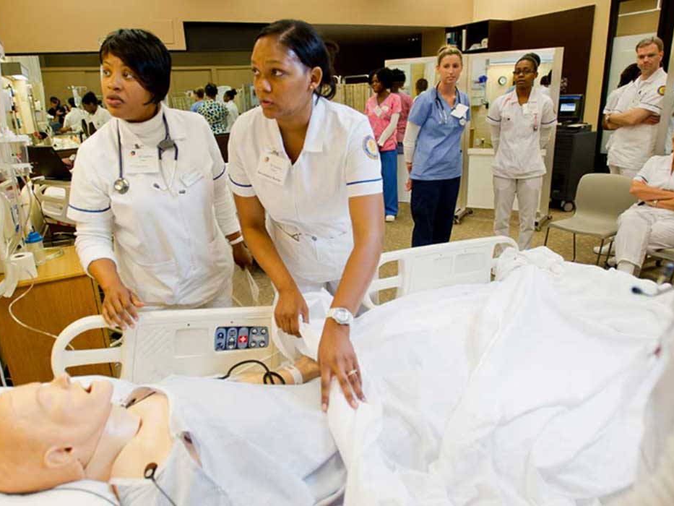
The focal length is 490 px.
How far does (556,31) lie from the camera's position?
20.0ft

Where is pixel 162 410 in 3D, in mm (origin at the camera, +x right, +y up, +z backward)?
(-425, -383, -1153)

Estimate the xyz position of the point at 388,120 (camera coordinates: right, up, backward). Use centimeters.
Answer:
(54, 142, -526)

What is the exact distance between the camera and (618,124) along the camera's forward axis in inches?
164

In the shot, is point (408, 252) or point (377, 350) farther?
point (408, 252)

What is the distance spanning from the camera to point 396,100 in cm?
524

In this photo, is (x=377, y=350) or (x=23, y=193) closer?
(x=377, y=350)

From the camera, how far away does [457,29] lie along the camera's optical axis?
721 centimetres

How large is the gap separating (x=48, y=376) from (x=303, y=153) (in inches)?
57.2

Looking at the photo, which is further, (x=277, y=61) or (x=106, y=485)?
(x=277, y=61)

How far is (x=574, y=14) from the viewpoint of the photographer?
19.2 ft

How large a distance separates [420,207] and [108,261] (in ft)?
8.74

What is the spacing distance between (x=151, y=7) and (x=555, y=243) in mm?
4894

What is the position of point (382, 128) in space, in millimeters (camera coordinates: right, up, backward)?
(483, 1346, -5299)

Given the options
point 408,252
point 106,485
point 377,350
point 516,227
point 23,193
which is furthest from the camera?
point 516,227

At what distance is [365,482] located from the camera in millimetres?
996

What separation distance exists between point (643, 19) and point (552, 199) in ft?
6.75

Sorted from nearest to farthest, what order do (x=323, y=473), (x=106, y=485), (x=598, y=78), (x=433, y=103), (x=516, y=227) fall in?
(x=106, y=485) < (x=323, y=473) < (x=433, y=103) < (x=516, y=227) < (x=598, y=78)

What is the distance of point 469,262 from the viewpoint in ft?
6.75

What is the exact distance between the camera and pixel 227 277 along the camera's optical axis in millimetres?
1783

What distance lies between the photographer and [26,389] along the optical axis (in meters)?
0.93

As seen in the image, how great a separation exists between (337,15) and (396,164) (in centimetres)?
235

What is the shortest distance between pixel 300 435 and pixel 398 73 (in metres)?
4.78
